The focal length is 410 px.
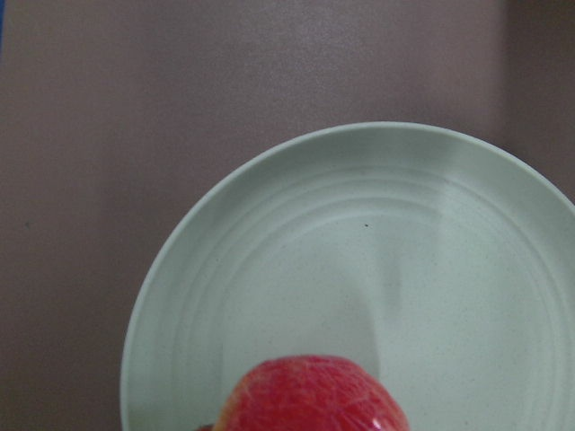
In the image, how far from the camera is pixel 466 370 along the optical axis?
0.696 feet

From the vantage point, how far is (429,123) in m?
0.232

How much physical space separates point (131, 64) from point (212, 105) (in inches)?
1.94

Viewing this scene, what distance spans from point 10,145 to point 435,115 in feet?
0.763

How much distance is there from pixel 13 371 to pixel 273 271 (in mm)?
148

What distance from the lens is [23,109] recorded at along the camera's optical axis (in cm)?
22.3

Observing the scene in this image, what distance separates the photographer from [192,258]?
203 millimetres

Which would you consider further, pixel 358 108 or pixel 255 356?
pixel 358 108

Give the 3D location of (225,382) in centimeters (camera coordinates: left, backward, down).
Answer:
(3.2, -20.8, 8.5)

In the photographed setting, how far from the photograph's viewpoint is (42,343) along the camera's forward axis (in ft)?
0.719

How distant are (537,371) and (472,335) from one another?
0.127 feet

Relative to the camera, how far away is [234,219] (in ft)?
0.679

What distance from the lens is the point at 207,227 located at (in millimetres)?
203

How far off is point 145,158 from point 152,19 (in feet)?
0.254

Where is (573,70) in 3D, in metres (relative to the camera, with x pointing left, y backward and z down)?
(-0.164, -0.237, -0.083)

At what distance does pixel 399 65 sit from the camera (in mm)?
233

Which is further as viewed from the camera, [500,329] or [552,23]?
[552,23]

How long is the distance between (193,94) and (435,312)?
6.83 inches

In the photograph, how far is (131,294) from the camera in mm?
222

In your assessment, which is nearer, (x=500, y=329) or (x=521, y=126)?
(x=500, y=329)

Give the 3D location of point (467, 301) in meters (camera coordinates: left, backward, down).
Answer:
(-0.093, -0.214, 0.045)
